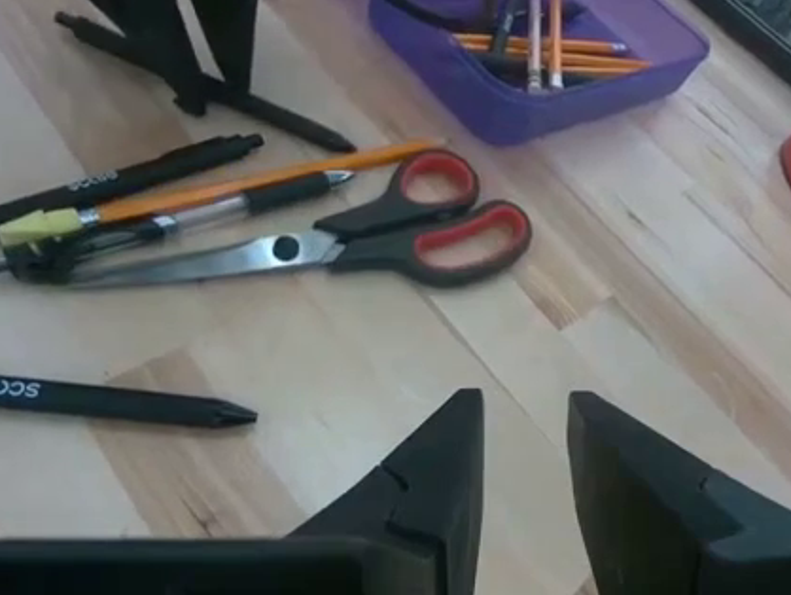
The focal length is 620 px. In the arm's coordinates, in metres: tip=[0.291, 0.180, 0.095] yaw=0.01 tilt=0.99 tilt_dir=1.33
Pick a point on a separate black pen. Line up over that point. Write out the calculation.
Separate black pen: pixel (52, 393)
Spot straight below the gripper: (376, 550)
Gap right in the picture ≈ -0.107 m
Gap up in the picture ≈ 0.036 m
Picture right, in the arm's axes = (cos(yaw), sin(yaw)) = (cos(0.01), sin(0.01)) = (1.000, 0.010)
Picture up, in the arm's axes = (-sin(yaw), cos(yaw)) = (-0.010, 1.000)
Move = gap right × picture right + gap up × picture up = -0.107 × (1.000, 0.010) + 0.036 × (-0.010, 1.000) = (-0.107, 0.035) m
Goal = tip + move = (0.291, 0.180) + (-0.107, 0.035) = (0.184, 0.215) m
Distance to move = √((-0.107)² + 0.035²) = 0.113 m
Lined up already (within 0.02 m)? 0.113 ≥ 0.02, so no
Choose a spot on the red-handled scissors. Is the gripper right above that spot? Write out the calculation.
Red-handled scissors: pixel (343, 243)
Spot straight below the gripper: (376, 550)
Gap right in the picture ≈ -0.026 m
Gap up in the picture ≈ 0.123 m
Picture right, in the arm's axes = (cos(yaw), sin(yaw)) = (cos(0.01), sin(0.01)) = (1.000, 0.010)
Picture up, in the arm's axes = (-sin(yaw), cos(yaw)) = (-0.010, 1.000)
Move = gap right × picture right + gap up × picture up = -0.026 × (1.000, 0.010) + 0.123 × (-0.010, 1.000) = (-0.027, 0.123) m
Goal = tip + move = (0.291, 0.180) + (-0.027, 0.123) = (0.264, 0.303) m
Distance to move = √((-0.027)² + 0.123²) = 0.126 m
Lined up (within 0.02 m)? 0.126 ≥ 0.02, so no
